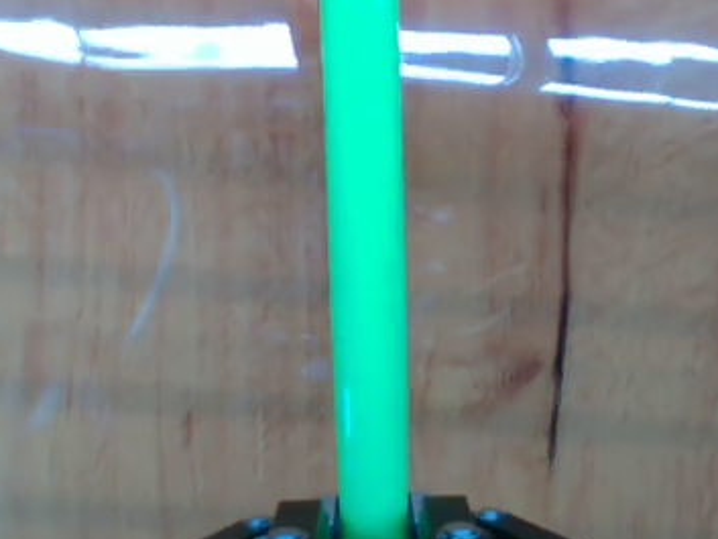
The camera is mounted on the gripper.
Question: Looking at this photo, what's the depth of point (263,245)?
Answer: Around 306 millimeters

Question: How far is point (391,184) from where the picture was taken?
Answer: Around 141 millimeters

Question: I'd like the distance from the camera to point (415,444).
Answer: Around 320 millimeters

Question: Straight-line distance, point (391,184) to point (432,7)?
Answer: Around 171 millimeters

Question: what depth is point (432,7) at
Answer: Around 295 millimeters

